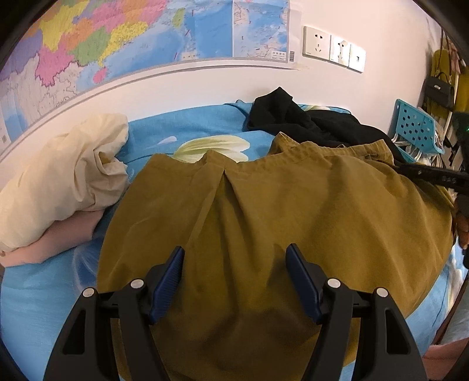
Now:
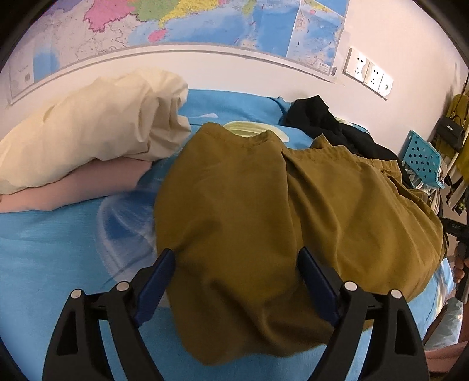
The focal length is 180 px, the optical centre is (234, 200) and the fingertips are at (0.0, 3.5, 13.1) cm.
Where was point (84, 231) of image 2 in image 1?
[64, 278]
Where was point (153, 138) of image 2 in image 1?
[97, 190]
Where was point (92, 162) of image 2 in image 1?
[56, 222]
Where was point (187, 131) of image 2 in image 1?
[123, 175]
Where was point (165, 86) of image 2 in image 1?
[102, 132]
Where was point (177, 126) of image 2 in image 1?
[110, 175]
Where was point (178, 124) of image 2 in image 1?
[110, 174]
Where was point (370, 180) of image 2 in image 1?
[340, 179]
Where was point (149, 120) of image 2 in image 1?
[81, 180]
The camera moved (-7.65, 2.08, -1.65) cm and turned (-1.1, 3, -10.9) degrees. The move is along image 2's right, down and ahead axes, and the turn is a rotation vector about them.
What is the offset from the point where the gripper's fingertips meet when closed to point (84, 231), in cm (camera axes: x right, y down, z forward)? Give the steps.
Same point in image 1: (64, 278)
Lens distortion: too large to triangulate
Depth ≈ 13.6 cm
Right of the camera ≈ -15.5 cm
Down from the camera ≈ 3.2 cm
Offset = (right, down, depth) − fingertips = (-15.5, 3.2, 13.6) − (0.0, 3.5, 13.1) = (-15.5, -0.3, 0.5) cm
Between the fingers? no
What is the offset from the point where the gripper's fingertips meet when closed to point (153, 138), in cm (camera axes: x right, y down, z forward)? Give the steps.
Same point in image 1: (97, 190)
Lens distortion: too large to triangulate
Depth ≈ 16.6 cm
Right of the camera ≈ -8.5 cm
Down from the camera ≈ -6.4 cm
Offset = (right, down, depth) − fingertips = (-8.5, -6.4, 16.6) − (0.0, 3.5, 13.1) = (-8.5, -9.9, 3.5) cm
Between the fingers? no
